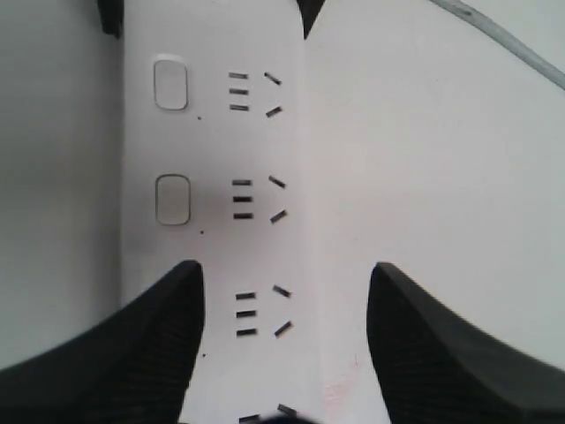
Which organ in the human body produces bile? The liver
distance camera point (348, 283)
Tell me briefly. Roughly 20.8 centimetres from the viewpoint.
how far away is the power strip at (256, 150) from the camera in this shot
Answer in a sentence. The camera is 16.4 centimetres from the power strip at (256, 150).
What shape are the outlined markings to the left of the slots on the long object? Rounded rectangles
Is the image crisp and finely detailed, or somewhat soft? Somewhat soft
What distance separates point (252, 83) from the camera? Answer in a sentence. The depth is 16.7 centimetres.
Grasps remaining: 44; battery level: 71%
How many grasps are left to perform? 44 grasps
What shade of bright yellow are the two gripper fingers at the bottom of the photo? The two gripper fingers are black rather than bright yellow.
